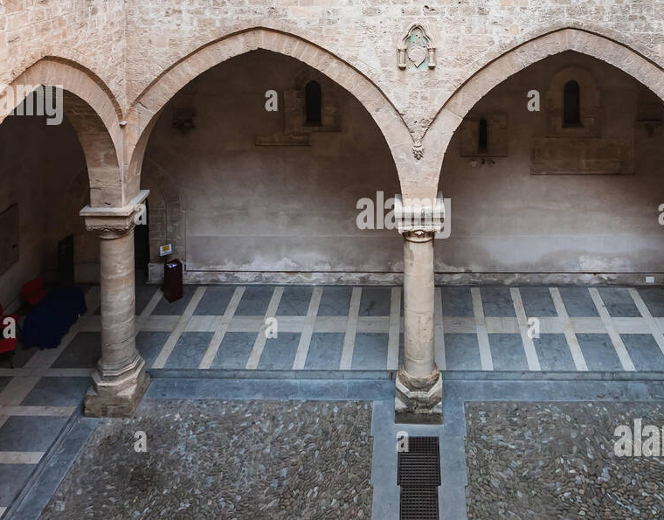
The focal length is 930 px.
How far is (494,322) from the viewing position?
45.0ft

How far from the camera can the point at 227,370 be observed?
12.6m

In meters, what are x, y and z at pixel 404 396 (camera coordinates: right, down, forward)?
(0.88, 1.66, 11.33)

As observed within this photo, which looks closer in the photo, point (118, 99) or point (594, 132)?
point (118, 99)

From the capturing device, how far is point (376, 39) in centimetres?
1065

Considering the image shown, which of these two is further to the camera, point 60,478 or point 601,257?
point 601,257

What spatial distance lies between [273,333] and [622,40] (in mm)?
6341

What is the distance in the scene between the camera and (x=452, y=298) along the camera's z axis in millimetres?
14689

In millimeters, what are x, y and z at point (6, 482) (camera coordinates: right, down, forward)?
(-3428, 2357, 10195)

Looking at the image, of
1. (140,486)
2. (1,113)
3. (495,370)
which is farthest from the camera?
(495,370)

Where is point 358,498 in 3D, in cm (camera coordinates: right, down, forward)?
(28, 248, 973)

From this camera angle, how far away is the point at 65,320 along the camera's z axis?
540 inches

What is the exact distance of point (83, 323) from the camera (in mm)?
14244

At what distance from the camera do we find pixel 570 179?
14.7 metres

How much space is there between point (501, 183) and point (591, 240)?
1.77 m

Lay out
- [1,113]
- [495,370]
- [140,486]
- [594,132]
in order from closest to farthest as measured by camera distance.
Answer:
[1,113] → [140,486] → [495,370] → [594,132]

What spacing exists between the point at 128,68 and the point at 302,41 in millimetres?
2038

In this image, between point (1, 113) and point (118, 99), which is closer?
point (1, 113)

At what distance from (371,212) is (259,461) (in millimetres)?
5738

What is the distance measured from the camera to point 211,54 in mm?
10981

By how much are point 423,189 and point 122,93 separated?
3649mm

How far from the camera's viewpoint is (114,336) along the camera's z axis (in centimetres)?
1178

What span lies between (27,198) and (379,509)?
26.7 ft
